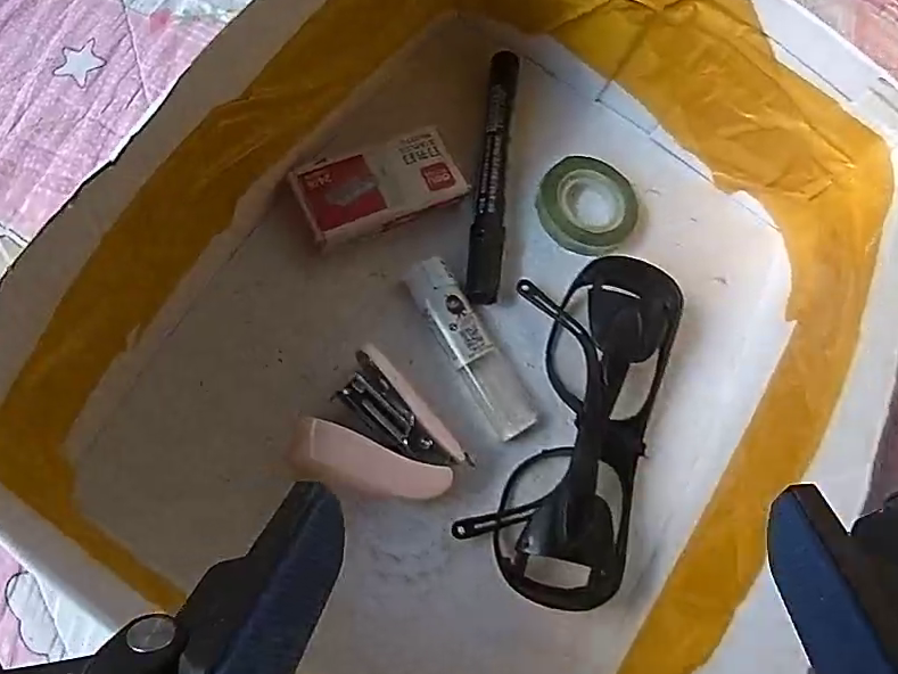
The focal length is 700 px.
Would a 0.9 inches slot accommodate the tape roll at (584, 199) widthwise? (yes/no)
no
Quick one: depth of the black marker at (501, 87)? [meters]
0.330 meters
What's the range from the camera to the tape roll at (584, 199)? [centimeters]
33.1 centimeters
